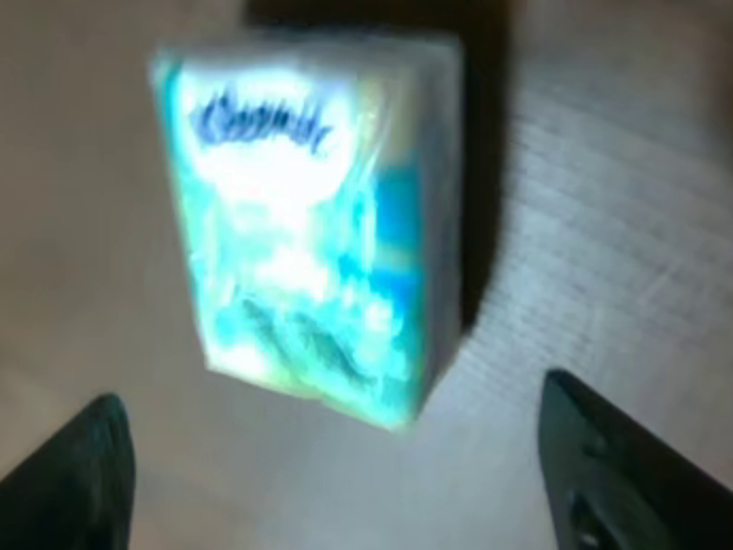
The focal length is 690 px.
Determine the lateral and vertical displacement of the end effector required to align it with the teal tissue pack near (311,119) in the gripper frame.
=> Go 1 millimetre left and 35 millimetres up.
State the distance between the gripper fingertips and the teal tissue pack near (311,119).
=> About 49 millimetres straight-line.
